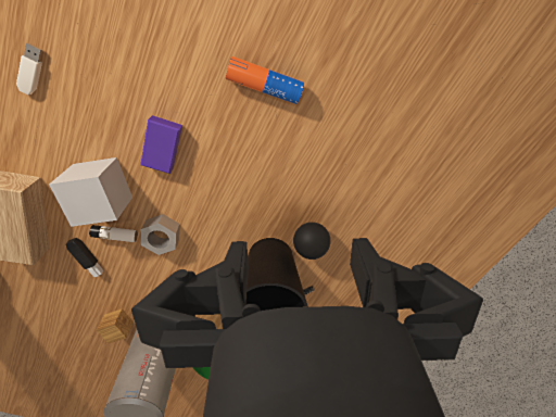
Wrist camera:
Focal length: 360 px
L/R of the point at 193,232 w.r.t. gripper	left
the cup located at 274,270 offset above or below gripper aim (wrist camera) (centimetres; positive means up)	-15.0
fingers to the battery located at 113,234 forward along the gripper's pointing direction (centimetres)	22.8
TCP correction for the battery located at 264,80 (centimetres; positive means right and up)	-1.6, +2.7
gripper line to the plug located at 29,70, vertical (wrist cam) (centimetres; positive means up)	+3.5
